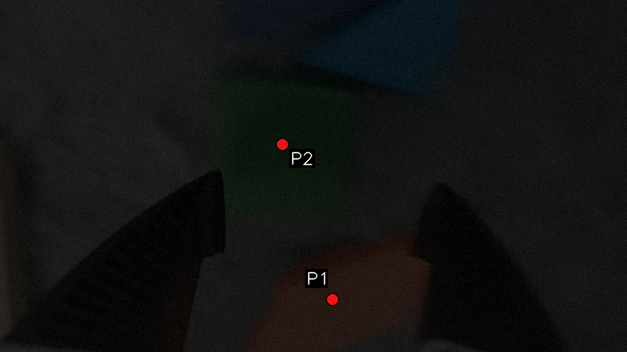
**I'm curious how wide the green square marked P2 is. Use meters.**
0.034 metres.

